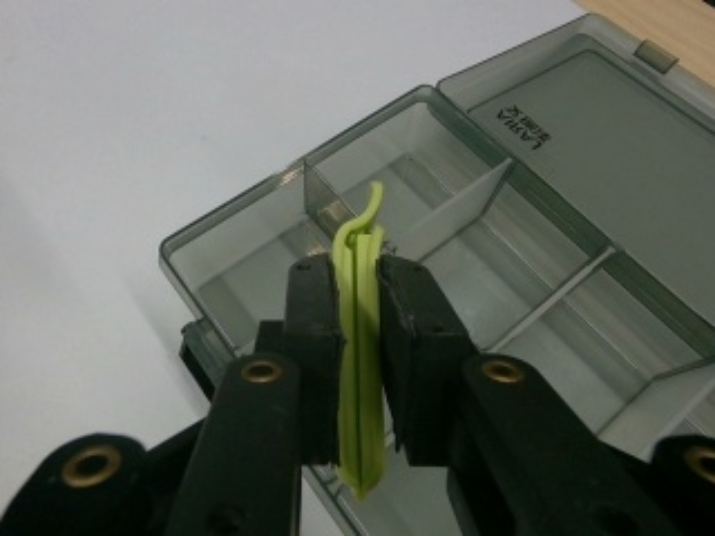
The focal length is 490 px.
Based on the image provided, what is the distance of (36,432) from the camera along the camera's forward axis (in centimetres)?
17.1

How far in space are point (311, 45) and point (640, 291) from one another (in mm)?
203

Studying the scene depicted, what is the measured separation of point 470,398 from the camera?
0.067m

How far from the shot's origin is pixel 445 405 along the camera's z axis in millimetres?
75

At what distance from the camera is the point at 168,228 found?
0.696ft

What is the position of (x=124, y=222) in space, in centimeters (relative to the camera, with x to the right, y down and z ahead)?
(-10.6, -2.1, 21.2)

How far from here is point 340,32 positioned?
27.5 centimetres

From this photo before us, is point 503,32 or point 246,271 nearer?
point 246,271

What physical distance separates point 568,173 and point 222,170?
0.158 metres

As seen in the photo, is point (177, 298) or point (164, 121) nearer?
point (177, 298)

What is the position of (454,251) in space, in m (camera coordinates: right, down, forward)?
(0.042, -0.007, 0.218)

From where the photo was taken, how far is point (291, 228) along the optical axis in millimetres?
216

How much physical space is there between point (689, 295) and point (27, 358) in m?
0.268

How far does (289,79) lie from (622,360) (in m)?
0.205

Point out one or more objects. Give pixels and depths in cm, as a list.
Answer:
- dividers (450, 211): 18.6 cm
- thin lime-green plastic strip (360, 336): 9.0 cm

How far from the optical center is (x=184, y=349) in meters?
0.174

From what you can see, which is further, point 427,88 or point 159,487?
point 427,88

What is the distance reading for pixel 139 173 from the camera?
0.224 meters
